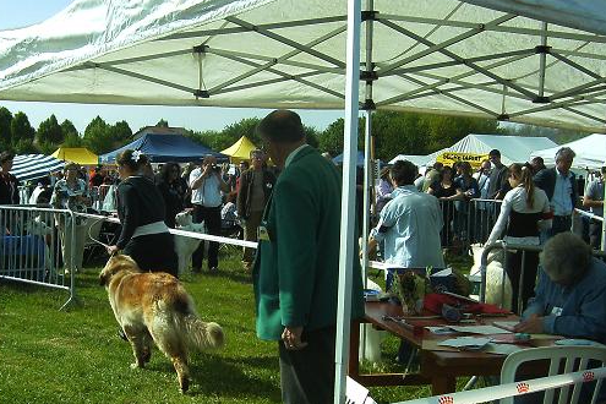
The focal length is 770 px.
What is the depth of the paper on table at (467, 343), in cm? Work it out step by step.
Endpoints: (438, 343), (490, 342)
Actual size ~ 29.8 cm
Size in pixels = sqrt((490 - 438)**2 + (343 - 342)**2) = 52 px
Depth = focal length * actual size / size in pixels = 770 * 29.8 / 52 = 441.3 cm
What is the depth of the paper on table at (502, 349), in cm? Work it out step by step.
Endpoints: (490, 343), (520, 350)
Actual size ~ 17.3 cm
Size in pixels = sqrt((520 - 490)**2 + (350 - 343)**2) = 31 px
Depth = focal length * actual size / size in pixels = 770 * 17.3 / 31 = 429.7 cm
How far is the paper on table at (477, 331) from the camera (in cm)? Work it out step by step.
Endpoints: (456, 331), (509, 331)
Actual size ~ 33.6 cm
Size in pixels = 509 - 456 = 53 px
Depth = focal length * actual size / size in pixels = 770 * 33.6 / 53 = 488.2 cm
